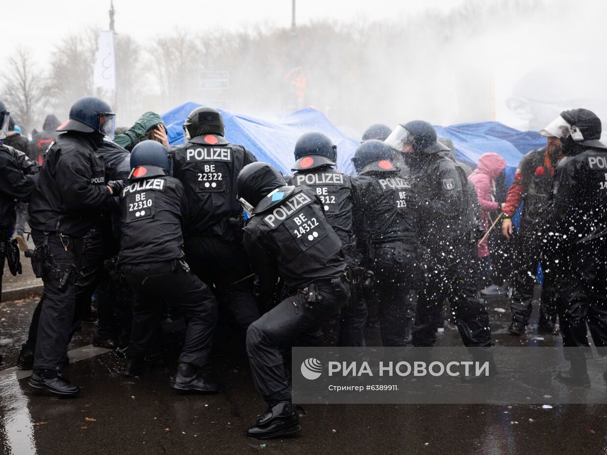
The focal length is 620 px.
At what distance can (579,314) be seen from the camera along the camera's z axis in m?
4.69

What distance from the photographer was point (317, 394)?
439cm

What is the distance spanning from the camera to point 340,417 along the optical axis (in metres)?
3.98

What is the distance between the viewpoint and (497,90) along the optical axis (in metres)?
15.3

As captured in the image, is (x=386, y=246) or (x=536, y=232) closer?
(x=386, y=246)

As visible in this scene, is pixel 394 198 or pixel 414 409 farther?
pixel 394 198

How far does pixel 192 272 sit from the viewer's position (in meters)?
4.63

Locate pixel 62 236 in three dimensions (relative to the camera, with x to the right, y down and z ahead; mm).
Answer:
(-1732, 63, 4401)

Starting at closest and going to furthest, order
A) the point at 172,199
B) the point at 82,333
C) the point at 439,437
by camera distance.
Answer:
the point at 439,437 → the point at 172,199 → the point at 82,333

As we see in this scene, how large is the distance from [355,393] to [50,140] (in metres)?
6.89

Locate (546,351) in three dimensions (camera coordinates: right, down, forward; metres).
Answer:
(2.16, 1.10, 5.53)

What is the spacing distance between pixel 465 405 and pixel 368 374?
83cm

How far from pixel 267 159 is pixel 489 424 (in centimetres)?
353

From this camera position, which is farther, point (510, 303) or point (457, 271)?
point (510, 303)

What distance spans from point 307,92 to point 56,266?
24040mm

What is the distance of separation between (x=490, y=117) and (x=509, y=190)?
9.86 m

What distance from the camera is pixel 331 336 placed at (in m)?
5.80

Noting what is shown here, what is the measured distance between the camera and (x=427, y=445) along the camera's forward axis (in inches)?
141

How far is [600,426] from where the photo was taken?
12.6 feet

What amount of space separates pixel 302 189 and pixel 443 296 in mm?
1872

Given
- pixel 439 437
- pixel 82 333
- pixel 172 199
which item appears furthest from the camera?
pixel 82 333

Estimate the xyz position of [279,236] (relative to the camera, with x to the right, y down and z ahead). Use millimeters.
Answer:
(-142, 53, 3697)

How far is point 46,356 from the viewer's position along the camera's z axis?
426 cm
